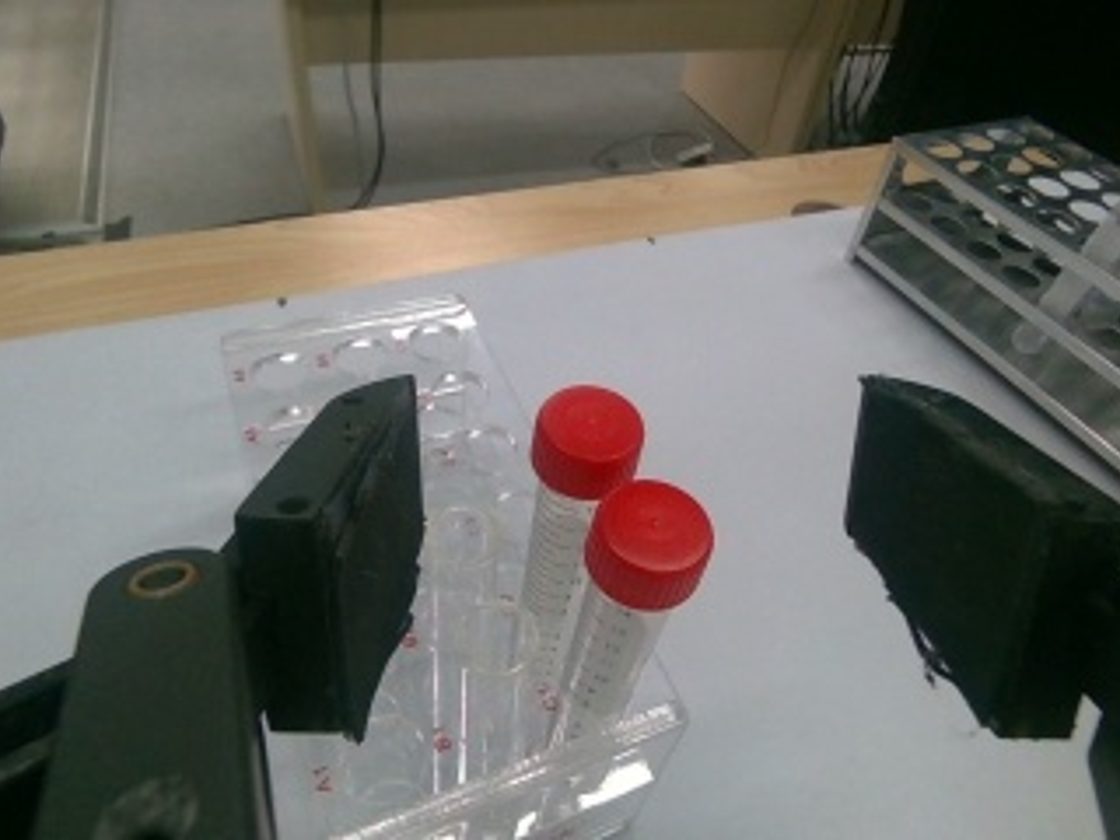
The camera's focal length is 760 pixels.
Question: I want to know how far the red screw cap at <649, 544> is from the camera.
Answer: The red screw cap at <649, 544> sits about 12.7 cm away.

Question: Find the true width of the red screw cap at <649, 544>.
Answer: Approximately 2.0 cm.

